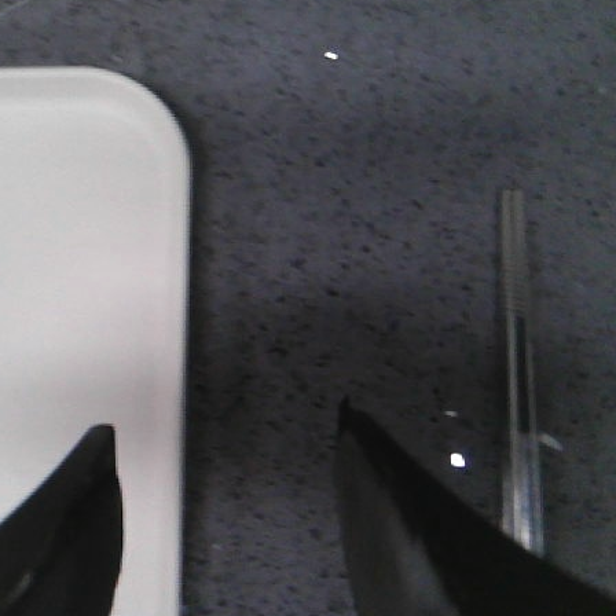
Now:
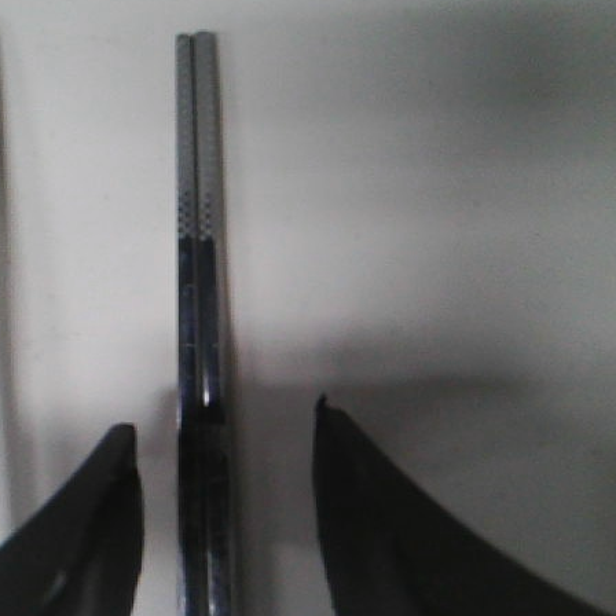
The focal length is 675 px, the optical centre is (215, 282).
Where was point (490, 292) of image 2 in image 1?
[78, 363]
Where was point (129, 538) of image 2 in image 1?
on the gripper
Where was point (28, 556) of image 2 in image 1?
on the gripper
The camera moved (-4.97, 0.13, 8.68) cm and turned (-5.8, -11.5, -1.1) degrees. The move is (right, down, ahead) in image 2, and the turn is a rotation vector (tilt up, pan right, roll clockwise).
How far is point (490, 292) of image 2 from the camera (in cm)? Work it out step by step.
In image 1: (78, 363)
Lens distortion: small
Corrected for the turn = (78, 363) rotated by (5.8, 11.5, 1.1) degrees = (215, 292)
Shift in x = 215 − 490 = -275 px
Pixels from centre = 215 − 215 = 0 px
Depth = (focal length × move right − pixels from centre × move ahead) / shift = (675 × (-4.97) − 0 × 8.68) / (-275) = (-3354.75 − 0) / (-275) = -3354.75 / (-275) = 12.2 cm
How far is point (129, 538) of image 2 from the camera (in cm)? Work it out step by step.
In image 1: it moves with the camera, so can't triangulate
Depth by eye ≈ 9.6 cm
